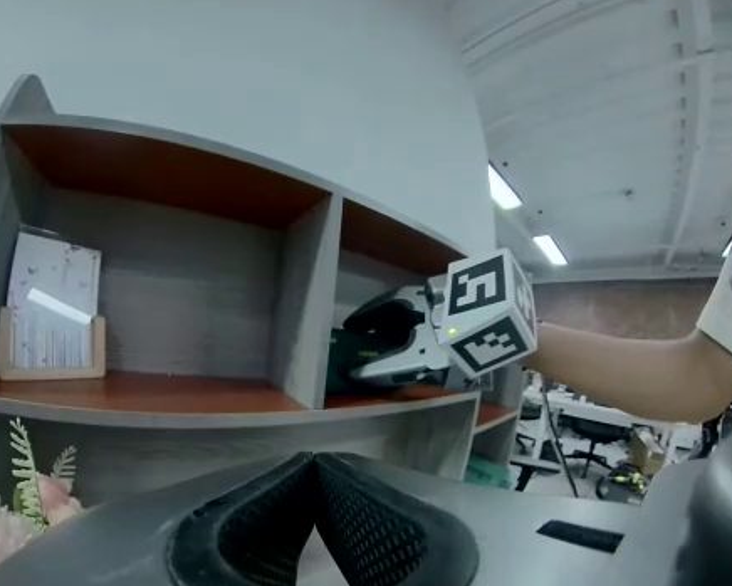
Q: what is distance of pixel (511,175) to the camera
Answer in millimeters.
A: It's about 2688 mm away.
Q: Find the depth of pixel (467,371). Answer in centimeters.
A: 23.1 cm, roughly.
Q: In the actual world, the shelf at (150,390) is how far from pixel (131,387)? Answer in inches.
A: Roughly 0.8 in in a straight line.
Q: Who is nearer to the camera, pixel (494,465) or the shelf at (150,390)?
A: The nearer one is the shelf at (150,390).
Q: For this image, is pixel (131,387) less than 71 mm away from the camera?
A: No
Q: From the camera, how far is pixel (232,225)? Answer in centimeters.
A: Estimated at 30.5 cm.
